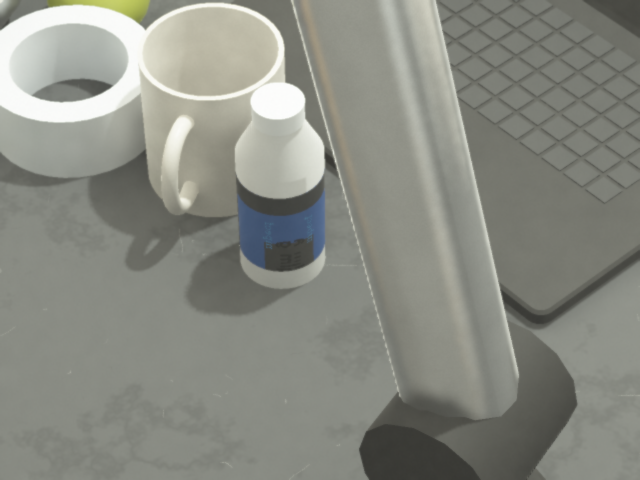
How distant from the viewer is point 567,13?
1.387 metres

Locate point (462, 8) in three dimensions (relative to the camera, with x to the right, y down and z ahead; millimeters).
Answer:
(96, -156, 1390)

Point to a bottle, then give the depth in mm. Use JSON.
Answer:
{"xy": [280, 191], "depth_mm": 1173}

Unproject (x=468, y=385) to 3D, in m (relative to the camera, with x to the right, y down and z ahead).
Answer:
(0.070, 0.068, 0.970)

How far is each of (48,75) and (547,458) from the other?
17.13 inches

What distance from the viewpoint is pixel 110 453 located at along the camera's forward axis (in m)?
1.148

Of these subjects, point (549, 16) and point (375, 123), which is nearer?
point (375, 123)

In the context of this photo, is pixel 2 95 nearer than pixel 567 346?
No

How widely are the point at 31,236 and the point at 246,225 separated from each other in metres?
0.146

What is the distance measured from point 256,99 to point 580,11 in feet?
1.052

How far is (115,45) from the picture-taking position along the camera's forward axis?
4.357ft

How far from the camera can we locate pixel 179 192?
4.156ft

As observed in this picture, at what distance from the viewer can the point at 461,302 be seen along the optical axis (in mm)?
942

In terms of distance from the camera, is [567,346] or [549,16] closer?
[567,346]

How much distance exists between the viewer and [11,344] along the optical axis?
120.4cm

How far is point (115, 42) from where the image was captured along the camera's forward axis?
1.326m

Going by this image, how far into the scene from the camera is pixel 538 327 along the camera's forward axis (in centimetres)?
121.0

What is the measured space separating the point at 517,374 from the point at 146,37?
1.198 feet
